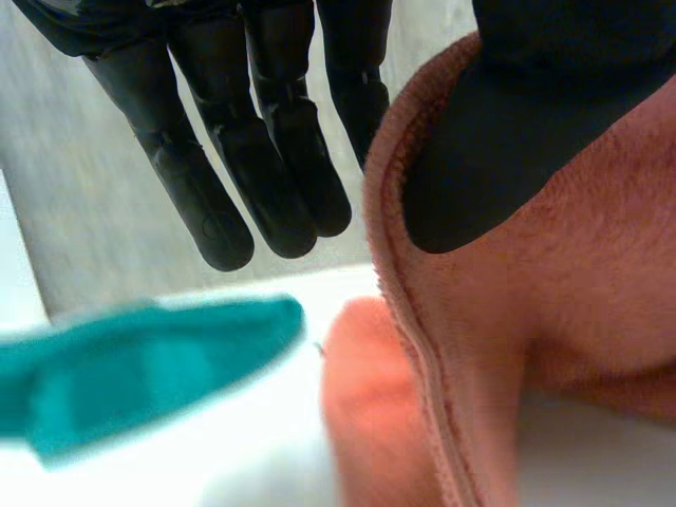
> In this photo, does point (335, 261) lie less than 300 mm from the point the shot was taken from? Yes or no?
No.
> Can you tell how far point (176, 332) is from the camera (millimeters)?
320 mm.
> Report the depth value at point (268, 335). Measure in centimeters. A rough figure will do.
33 cm.
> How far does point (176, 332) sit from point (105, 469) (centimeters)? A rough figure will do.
11 cm.
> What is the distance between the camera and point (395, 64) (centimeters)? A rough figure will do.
61 cm.
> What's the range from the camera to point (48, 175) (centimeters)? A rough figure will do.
59 cm.
